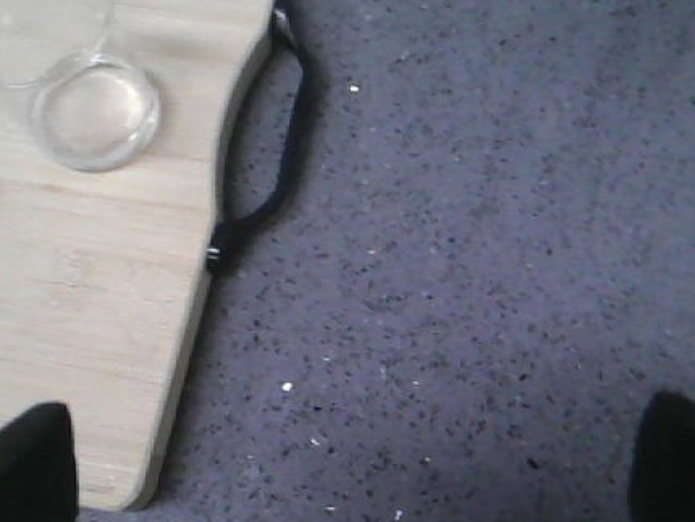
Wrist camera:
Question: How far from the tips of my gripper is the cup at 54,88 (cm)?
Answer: about 17.4 centimetres

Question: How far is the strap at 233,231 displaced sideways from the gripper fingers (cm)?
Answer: left 4.4 centimetres

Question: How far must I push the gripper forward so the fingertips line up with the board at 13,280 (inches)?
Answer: about 5.8 inches

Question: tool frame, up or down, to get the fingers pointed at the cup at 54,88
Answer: up

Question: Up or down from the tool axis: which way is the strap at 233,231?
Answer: down

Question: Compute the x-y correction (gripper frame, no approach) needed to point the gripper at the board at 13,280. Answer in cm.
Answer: left 11.6 centimetres / down 3.5 centimetres

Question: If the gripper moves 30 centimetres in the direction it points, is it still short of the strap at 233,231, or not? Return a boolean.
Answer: false

